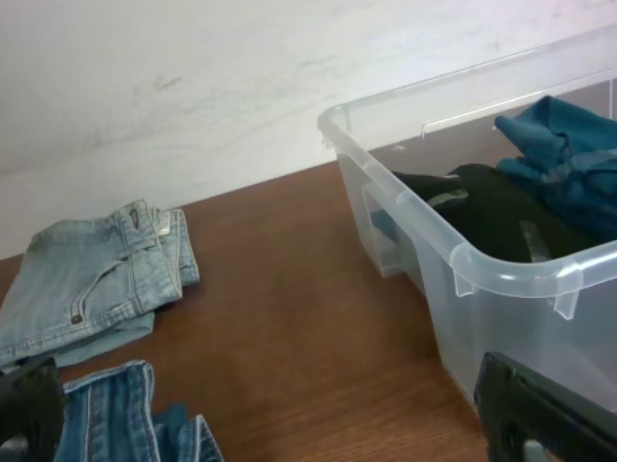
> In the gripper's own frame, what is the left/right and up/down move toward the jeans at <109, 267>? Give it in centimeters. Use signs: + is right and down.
-18.1, 17.5
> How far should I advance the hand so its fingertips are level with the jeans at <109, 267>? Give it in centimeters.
33.1
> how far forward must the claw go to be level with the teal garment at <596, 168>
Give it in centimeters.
22.0
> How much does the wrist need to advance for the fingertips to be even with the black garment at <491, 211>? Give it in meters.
0.201
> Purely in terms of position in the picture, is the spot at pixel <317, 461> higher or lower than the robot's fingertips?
lower
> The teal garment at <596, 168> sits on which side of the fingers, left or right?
right
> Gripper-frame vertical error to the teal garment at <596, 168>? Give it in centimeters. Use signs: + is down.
2.3
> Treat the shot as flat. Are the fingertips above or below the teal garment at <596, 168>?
below
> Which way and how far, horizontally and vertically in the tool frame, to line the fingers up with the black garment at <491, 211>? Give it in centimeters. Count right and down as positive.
15.3, 4.9
